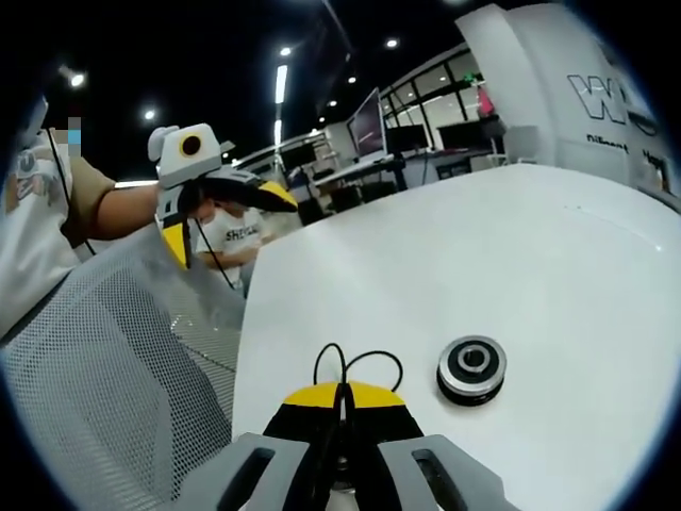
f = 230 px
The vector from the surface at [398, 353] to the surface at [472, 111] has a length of 339.0 cm.
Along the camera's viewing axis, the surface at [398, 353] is 15.2 cm out.
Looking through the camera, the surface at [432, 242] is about 28.4 cm away.
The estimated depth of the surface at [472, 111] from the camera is 209.6 cm.
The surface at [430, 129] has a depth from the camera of 300.4 cm.
